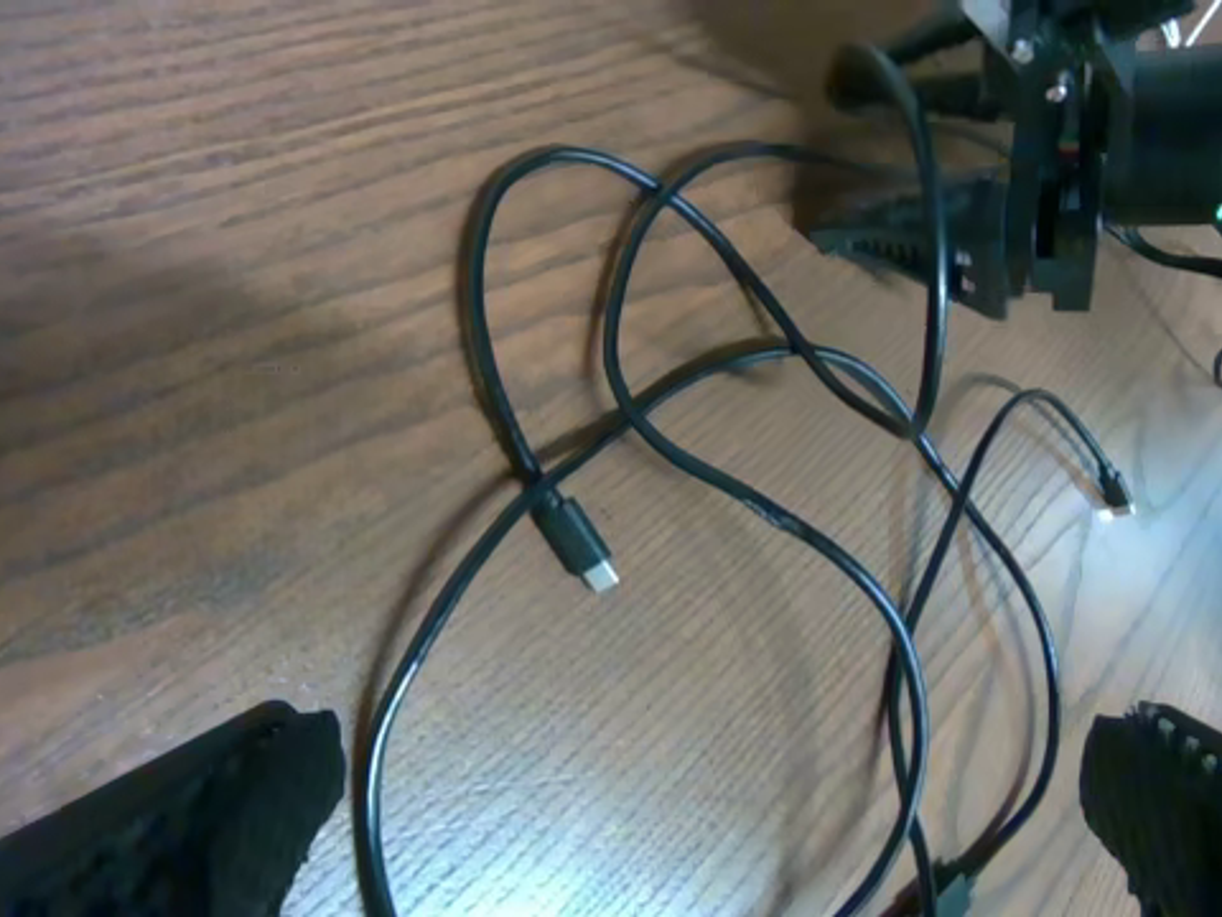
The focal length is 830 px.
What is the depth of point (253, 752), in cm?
8.5
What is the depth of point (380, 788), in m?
0.190
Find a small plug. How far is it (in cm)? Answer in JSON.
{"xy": [568, 531], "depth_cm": 22.7}
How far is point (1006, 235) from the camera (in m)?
0.267
